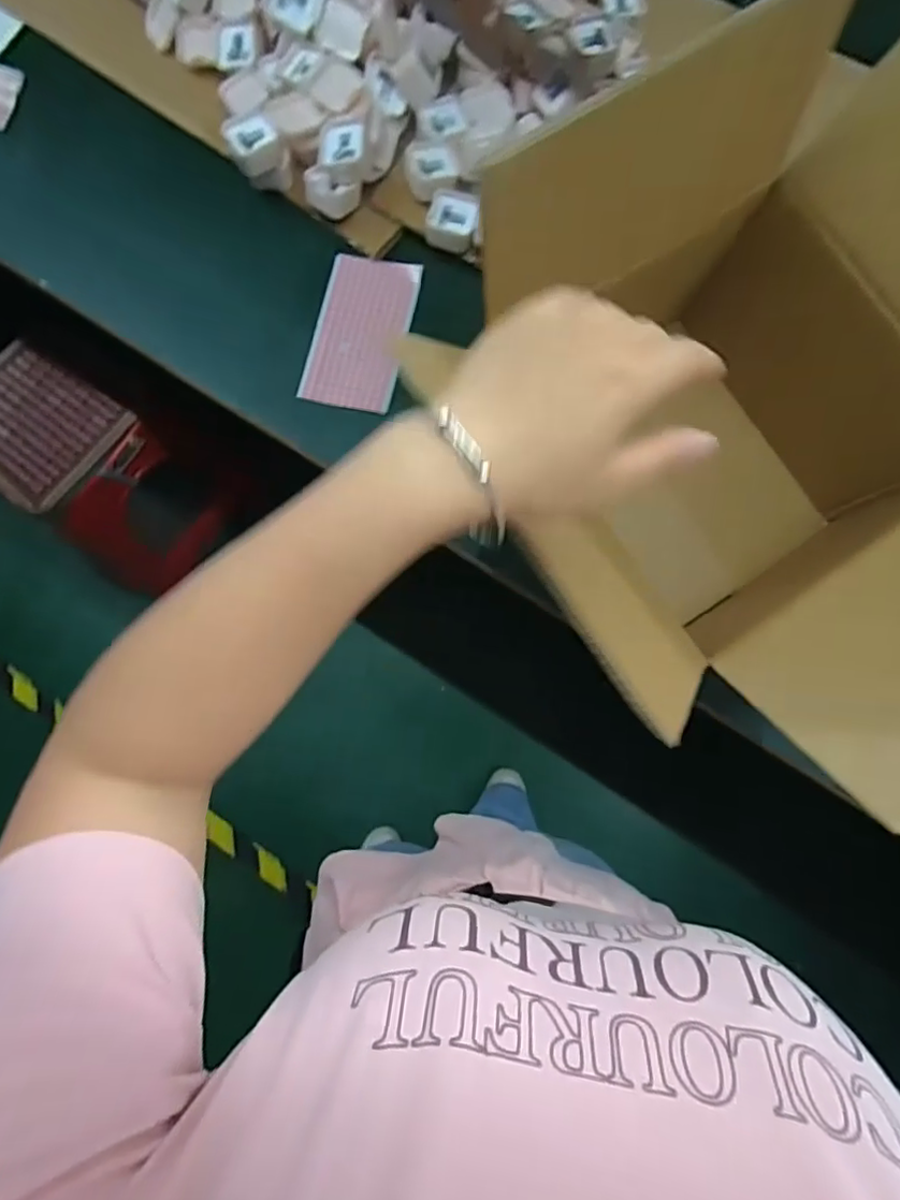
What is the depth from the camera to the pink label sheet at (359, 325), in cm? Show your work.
Edge pixels: (379, 260), (341, 408)
True size across the view ~ 18.1 cm
Size in the image = sqrt((379 - 341)**2 + (408 - 260)**2) = 153 px
Focal length ~ 620 px
Depth = focal length * true size / size in the image = 620 * 18.1 / 153 = 73.3 cm
